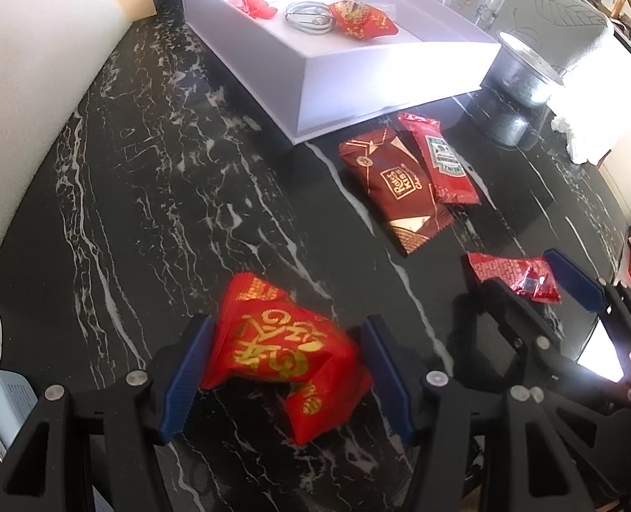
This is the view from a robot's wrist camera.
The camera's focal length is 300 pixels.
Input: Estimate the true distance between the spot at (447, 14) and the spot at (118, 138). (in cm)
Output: 32.1 cm
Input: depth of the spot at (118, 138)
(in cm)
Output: 15.4 cm
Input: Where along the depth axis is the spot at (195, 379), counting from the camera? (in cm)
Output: 8.9 cm
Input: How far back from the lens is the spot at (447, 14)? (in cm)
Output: 20.9 cm
